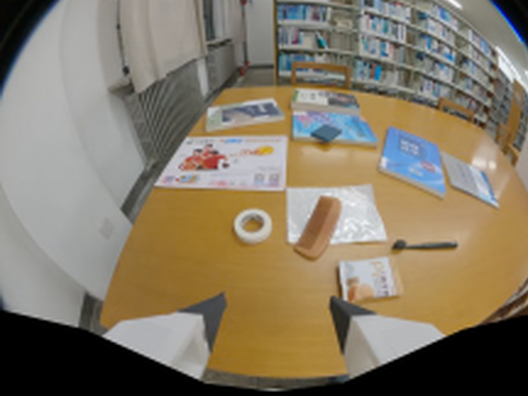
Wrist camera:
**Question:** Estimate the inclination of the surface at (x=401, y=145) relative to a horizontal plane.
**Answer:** 2°

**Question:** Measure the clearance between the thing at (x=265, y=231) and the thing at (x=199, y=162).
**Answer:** 7.7 cm

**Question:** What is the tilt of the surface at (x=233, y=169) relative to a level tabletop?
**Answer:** 1°

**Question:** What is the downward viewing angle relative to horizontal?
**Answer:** 46°

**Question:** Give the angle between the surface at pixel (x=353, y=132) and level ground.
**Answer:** 2°

